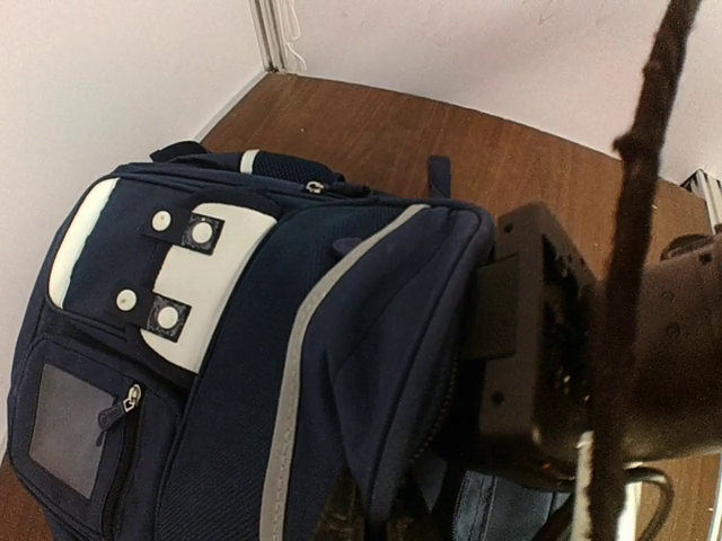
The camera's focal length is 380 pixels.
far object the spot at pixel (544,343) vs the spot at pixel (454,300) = spot at pixel (454,300)
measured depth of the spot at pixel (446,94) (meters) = 0.53
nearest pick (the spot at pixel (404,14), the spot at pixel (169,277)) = spot at pixel (169,277)
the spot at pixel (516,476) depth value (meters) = 0.09
